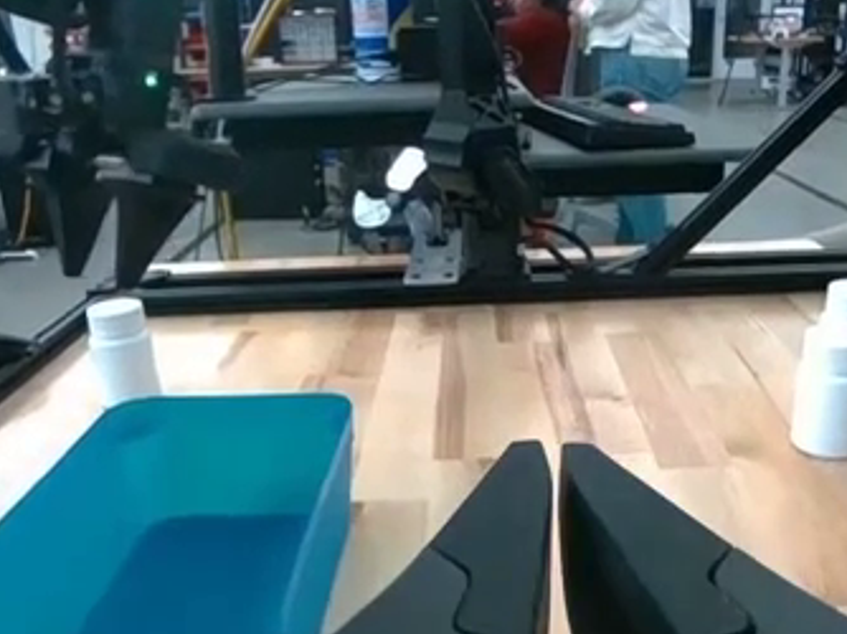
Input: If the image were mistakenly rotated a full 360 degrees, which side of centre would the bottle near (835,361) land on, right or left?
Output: right
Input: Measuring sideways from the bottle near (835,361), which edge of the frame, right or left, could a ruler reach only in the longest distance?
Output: left
